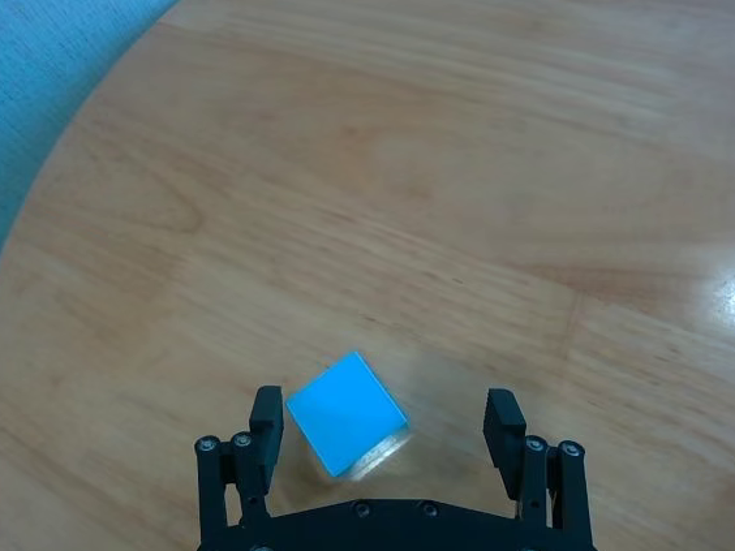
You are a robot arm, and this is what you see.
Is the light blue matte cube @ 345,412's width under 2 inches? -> yep
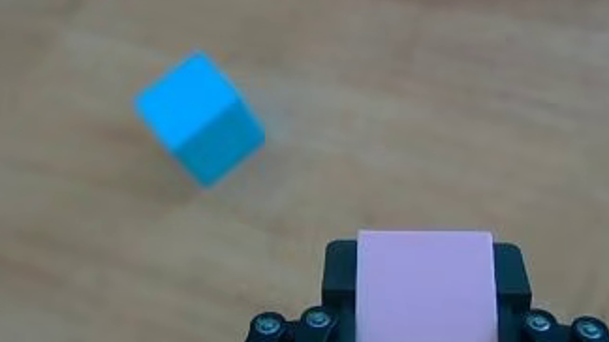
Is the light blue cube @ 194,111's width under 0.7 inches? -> nope
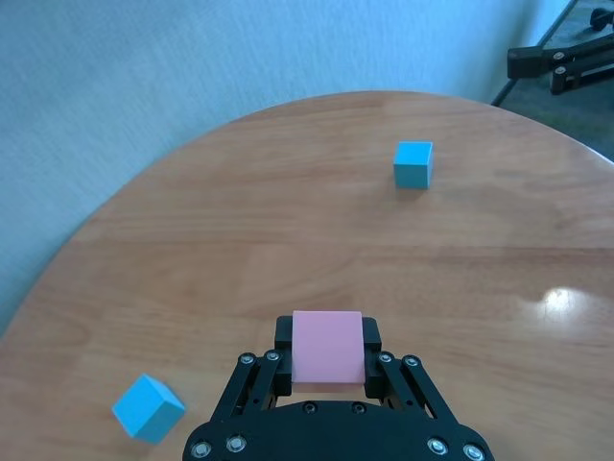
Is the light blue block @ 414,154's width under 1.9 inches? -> yep
